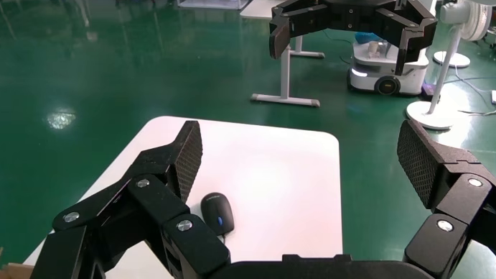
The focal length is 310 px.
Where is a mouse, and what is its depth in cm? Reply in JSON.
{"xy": [217, 212], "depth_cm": 61.0}
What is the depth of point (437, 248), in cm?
7.8
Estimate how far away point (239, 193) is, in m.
0.719
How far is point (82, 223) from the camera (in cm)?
8.9
